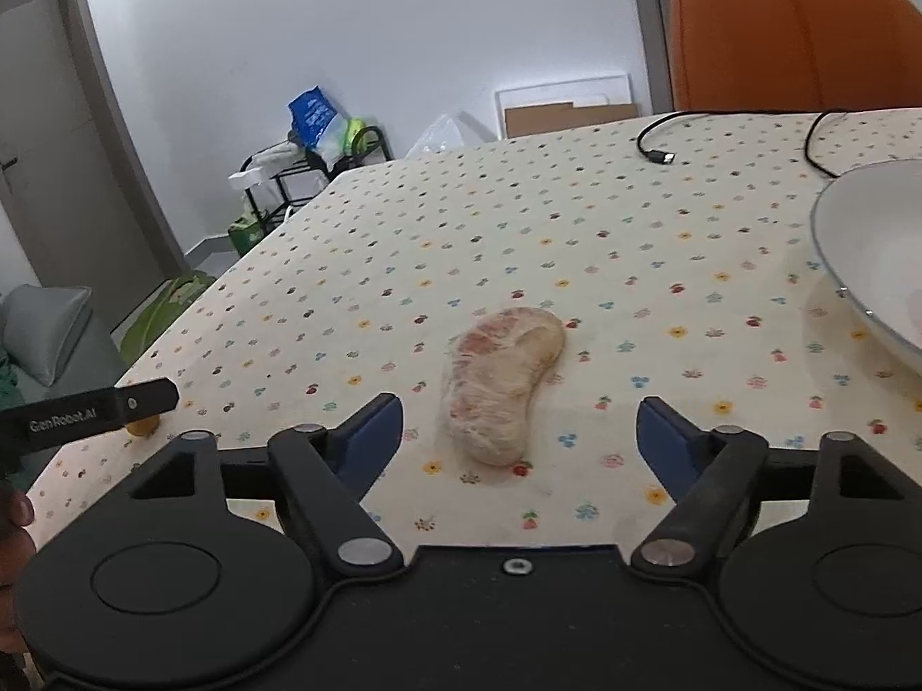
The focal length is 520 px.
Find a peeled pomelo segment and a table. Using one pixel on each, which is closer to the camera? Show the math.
Peeled pomelo segment: pixel (504, 384), depth ≈ 21.9 cm
Table: pixel (642, 251), depth ≈ 30.6 cm
Comparison: 21.9 < 30.6
Closer: peeled pomelo segment
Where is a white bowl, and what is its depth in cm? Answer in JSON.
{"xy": [871, 209], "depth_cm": 24.4}
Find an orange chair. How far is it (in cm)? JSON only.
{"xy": [815, 37], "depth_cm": 56.1}
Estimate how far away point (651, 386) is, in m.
0.216
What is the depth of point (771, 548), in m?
0.054
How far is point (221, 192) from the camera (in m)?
2.306
